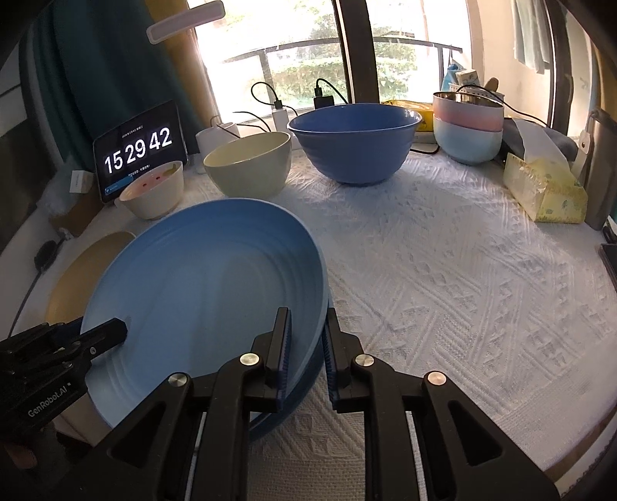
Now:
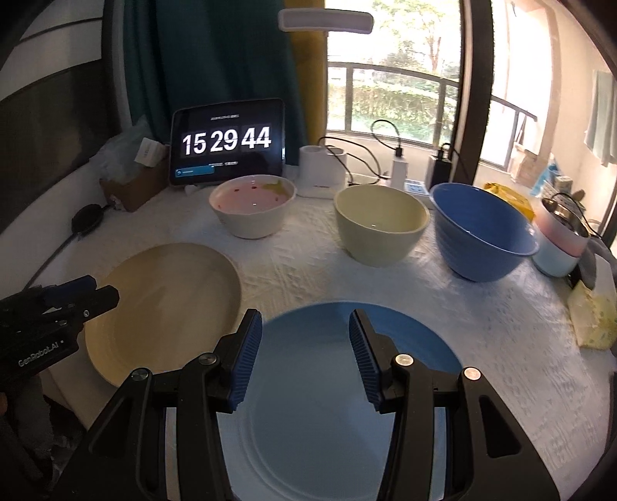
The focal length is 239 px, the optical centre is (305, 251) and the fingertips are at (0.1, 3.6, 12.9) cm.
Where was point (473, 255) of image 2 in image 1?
[338, 153]
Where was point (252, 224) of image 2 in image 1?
[149, 202]
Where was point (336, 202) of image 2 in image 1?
[205, 159]
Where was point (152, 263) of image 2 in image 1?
[88, 264]
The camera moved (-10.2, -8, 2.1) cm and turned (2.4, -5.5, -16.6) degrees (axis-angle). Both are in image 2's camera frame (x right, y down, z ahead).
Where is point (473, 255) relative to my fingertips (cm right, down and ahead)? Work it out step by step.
In image 1: (338, 153)
Lens distortion: too large to triangulate
Depth by eye ≈ 20.8 cm
Right of the camera ≈ 17.9 cm
Down from the camera ≈ 0.4 cm
From the fingertips = (right, down, depth) − fingertips = (17.9, 0.4, 20.8) − (0.1, 3.6, 12.9) = (17.8, -3.2, 7.9) cm
Between the fingers? no
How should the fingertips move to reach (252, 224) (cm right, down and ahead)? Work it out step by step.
In image 1: (149, 202)
Lens distortion: too large to triangulate
Depth by eye ≈ 28.4 cm
Right of the camera ≈ -6.5 cm
Down from the camera ≈ -3.4 cm
From the fingertips = (right, down, depth) − fingertips = (-6.5, -3.4, 28.4) − (0.1, 3.6, 12.9) = (-6.6, -7.0, 15.5) cm
Between the fingers? no
